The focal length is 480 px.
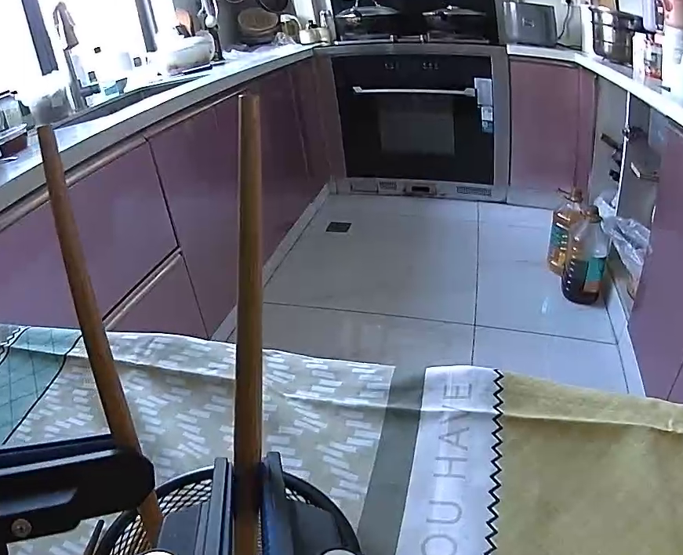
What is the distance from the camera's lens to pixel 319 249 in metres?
2.06

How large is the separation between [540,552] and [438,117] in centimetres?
223.6

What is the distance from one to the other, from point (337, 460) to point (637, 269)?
1.42m

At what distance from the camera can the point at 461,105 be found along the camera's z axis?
7.045 feet

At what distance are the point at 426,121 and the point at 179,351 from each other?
6.995ft

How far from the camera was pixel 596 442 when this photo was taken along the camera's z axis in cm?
25.6

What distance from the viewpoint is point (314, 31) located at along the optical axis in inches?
94.69

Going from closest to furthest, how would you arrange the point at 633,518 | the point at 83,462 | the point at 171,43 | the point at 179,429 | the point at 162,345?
the point at 83,462 < the point at 633,518 < the point at 179,429 < the point at 162,345 < the point at 171,43

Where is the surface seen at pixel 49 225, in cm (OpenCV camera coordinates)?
(-53.3, -11.5, 77.5)

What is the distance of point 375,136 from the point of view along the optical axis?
2350 millimetres

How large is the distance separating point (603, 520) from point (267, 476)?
0.712ft

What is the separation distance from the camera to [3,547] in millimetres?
75

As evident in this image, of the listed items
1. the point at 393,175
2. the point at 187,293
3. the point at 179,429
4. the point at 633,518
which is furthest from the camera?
the point at 393,175

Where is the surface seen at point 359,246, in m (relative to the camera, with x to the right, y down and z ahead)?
(0.078, -0.132, 2.054)

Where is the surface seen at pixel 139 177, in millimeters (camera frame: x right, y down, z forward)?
(-460, -247, 1043)

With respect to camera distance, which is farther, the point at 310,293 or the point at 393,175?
the point at 393,175

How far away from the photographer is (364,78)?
7.224ft

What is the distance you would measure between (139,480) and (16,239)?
78.3 centimetres

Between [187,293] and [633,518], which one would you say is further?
[187,293]

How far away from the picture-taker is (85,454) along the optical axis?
11.2cm

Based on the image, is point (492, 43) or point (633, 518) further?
point (492, 43)

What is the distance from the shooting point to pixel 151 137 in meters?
1.08

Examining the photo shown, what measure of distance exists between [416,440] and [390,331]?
1291 mm
